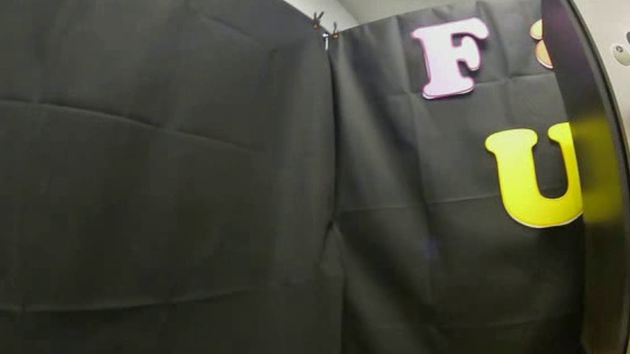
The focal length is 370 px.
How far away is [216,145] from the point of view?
3.432 ft

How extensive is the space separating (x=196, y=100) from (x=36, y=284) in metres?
0.724

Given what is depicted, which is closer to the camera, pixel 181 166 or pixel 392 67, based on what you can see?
pixel 181 166

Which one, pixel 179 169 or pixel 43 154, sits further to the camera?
pixel 179 169

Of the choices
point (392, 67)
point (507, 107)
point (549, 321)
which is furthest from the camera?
point (392, 67)

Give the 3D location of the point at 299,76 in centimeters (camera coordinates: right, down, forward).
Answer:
(-7.2, -49.2, 149.8)

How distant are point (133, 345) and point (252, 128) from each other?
0.834 metres

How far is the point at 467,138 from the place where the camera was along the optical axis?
42.81 inches

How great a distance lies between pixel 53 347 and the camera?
1.715 ft

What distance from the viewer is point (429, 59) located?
49.68 inches

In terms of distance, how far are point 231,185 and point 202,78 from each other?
0.395 metres

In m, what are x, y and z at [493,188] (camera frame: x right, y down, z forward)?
(0.536, 0.032, 0.992)

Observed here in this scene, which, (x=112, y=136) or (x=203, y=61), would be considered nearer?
(x=112, y=136)

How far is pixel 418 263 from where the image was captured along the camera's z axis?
1078 mm

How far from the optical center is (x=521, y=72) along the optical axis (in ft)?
3.403

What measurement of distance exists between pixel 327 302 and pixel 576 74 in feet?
3.565

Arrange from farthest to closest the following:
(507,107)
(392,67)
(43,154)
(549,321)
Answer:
1. (392,67)
2. (507,107)
3. (549,321)
4. (43,154)

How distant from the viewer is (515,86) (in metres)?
1.034

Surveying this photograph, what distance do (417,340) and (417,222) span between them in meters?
0.448

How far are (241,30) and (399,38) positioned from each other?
64.1cm

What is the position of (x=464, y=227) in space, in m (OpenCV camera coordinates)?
(0.454, 0.169, 1.016)

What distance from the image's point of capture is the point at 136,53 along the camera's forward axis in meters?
0.872

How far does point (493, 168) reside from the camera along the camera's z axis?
3.304 ft
